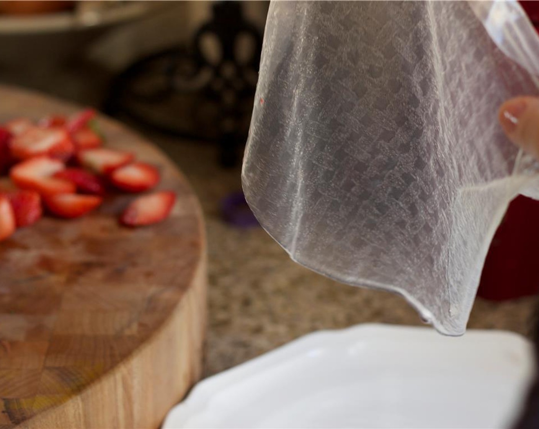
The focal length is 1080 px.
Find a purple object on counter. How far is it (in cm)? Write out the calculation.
Pixel: (237, 211)
Edges: (225, 197), (252, 226)
Size in the image = sqrt((252 - 225)^2 + (226 - 197)^2) = 40 px
Actual size ≈ 2.8 cm
Distance from the camera = focal length * actual size / size in the image = 1080 * 2.8 / 40 = 75.6 cm
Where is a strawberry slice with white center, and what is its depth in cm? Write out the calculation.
Pixel: (41, 176)
Edges: (11, 169), (76, 187)
Size in the image = sqrt((76 - 11)^2 + (187 - 169)^2) = 67 px
Actual size ≈ 3.8 cm
Distance from the camera = focal length * actual size / size in the image = 1080 * 3.8 / 67 = 61.3 cm
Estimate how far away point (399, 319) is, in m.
0.666
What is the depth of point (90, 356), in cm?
48.8
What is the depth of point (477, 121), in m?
0.456
